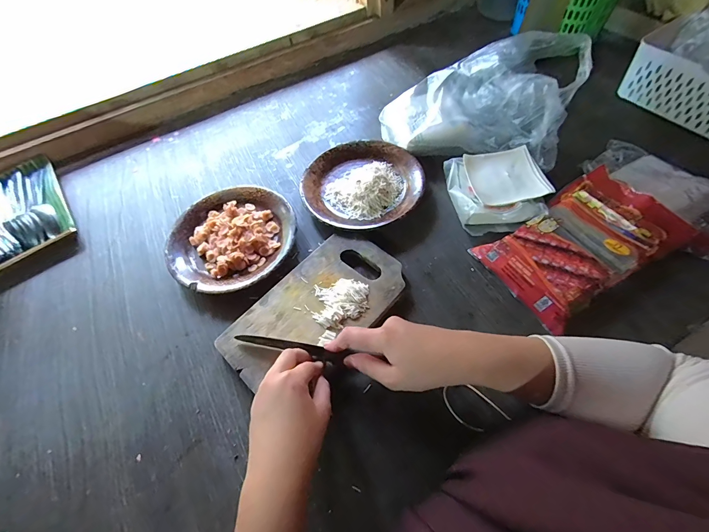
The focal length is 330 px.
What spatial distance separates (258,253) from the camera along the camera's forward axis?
0.472 metres

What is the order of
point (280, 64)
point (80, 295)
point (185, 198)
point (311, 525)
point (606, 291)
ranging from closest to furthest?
1. point (311, 525)
2. point (606, 291)
3. point (80, 295)
4. point (185, 198)
5. point (280, 64)

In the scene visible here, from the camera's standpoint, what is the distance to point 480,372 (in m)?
0.297

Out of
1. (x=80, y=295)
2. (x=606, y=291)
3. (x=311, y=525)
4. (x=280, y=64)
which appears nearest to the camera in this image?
(x=311, y=525)

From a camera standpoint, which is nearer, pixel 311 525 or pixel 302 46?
pixel 311 525

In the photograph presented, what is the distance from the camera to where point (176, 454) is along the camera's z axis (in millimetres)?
358

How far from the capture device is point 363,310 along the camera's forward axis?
0.414 meters

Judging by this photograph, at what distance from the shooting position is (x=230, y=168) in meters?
0.592

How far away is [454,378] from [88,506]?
15.33 inches

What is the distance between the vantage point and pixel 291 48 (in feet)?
2.318

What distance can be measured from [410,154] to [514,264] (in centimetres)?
24.4

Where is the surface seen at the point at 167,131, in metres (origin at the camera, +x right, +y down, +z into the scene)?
(-0.376, -0.271, 0.664)

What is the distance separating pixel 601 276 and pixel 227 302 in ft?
1.555

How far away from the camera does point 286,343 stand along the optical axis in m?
0.387

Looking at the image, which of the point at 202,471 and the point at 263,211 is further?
the point at 263,211

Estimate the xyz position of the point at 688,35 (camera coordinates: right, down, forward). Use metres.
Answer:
(0.495, -0.342, 0.491)

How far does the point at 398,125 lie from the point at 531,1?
393 mm

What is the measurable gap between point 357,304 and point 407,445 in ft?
0.531

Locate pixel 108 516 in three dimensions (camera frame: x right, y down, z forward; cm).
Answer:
(-24.6, 24.9, 33.3)

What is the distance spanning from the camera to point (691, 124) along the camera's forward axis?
0.543 meters

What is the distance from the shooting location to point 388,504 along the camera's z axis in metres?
0.320

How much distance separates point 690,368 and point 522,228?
0.221 m

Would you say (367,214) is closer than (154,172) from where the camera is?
Yes
